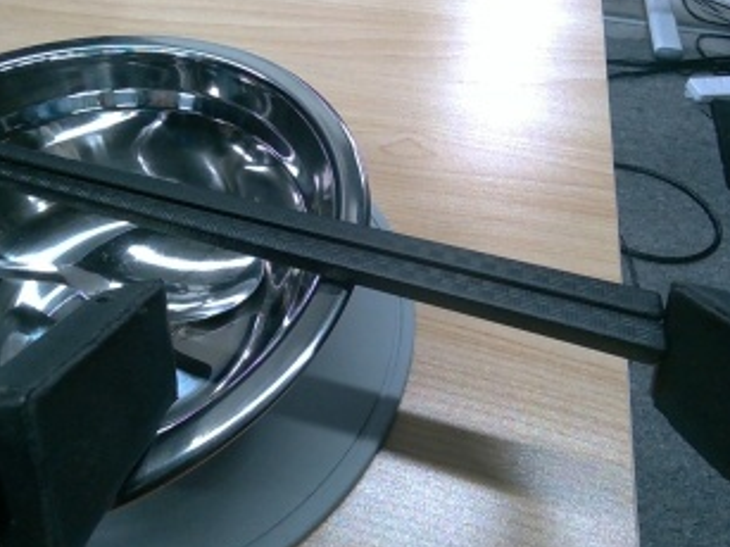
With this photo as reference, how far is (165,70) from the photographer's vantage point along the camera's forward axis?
151 mm

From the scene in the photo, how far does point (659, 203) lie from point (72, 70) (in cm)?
114.7

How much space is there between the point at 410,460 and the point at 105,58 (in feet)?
0.463

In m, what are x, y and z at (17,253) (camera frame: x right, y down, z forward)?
(-0.099, -0.006, 0.146)

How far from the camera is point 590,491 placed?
12.7cm

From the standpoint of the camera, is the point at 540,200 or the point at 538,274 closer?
the point at 538,274

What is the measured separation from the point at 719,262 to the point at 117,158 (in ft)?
3.617

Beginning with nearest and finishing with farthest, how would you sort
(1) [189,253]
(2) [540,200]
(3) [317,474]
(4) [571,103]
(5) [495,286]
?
(5) [495,286], (3) [317,474], (1) [189,253], (2) [540,200], (4) [571,103]

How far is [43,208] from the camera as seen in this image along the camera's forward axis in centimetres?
15.0

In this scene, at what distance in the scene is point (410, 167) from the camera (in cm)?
19.3

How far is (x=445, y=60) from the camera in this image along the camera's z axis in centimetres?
23.5

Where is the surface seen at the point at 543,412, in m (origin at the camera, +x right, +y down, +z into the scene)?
(0.048, 0.037, 0.139)

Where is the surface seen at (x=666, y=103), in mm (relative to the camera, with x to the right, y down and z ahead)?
(738, -416, 1252)

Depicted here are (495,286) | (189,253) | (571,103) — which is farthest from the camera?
(571,103)

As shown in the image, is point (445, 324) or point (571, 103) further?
point (571, 103)

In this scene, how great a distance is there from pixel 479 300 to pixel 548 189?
0.121 m

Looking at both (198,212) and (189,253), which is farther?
(189,253)

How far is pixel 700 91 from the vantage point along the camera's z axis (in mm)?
1252

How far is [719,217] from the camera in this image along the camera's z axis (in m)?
1.035

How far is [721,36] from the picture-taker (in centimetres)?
143.2

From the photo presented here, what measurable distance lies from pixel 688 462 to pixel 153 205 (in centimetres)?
88.7

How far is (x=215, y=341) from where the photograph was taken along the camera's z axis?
140 mm

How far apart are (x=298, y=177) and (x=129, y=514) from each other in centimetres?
9.2
